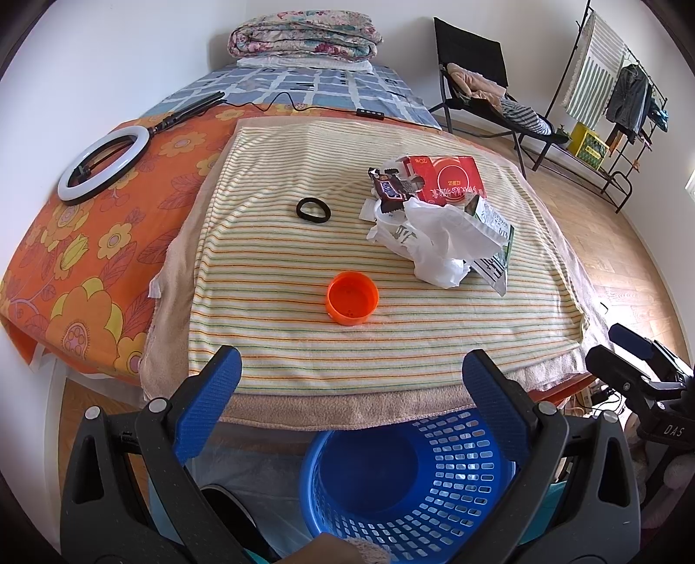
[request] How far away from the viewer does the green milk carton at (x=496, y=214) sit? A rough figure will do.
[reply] 32 cm.
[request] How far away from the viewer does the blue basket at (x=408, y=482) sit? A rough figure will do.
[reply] 38 cm.
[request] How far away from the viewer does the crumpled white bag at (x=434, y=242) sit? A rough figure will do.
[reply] 22 cm.
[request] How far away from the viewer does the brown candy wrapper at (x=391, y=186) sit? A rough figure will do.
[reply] 31 cm.
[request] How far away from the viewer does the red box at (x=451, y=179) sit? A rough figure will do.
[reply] 35 cm.
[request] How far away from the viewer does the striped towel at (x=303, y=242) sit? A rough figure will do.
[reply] 28 cm.
